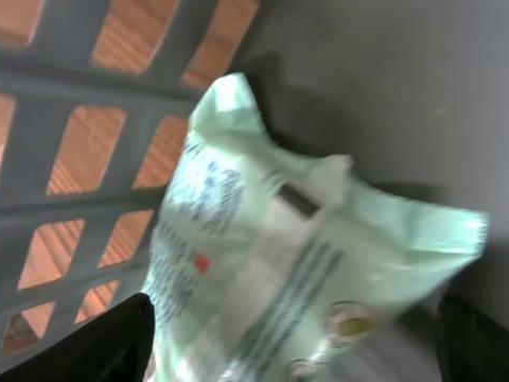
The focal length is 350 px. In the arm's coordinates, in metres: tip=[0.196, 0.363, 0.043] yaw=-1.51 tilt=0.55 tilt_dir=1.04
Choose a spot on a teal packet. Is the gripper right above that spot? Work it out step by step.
Teal packet: at (299, 255)
Going straight down, the gripper lands at: (289, 314)
Error right in the picture ≈ 0.007 m
Error up in the picture ≈ 0.021 m
Picture right, in the arm's axes = (cos(yaw), sin(yaw)) = (cos(-1.51), sin(-1.51)) = (0.061, -0.998)
Picture up, in the arm's axes = (-sin(yaw), cos(yaw)) = (0.998, 0.061)
Move = error right × picture right + error up × picture up = 0.007 × (0.061, -0.998) + 0.021 × (0.998, 0.061) = (0.021, -0.006) m
Goal = tip + move = (0.196, 0.363) + (0.021, -0.006) = (0.217, 0.357) m
Length of the move = √(0.021² + (-0.006)²) = 0.022 m
Lined up (within 0.02 m)? 0.022 ≥ 0.02, so no
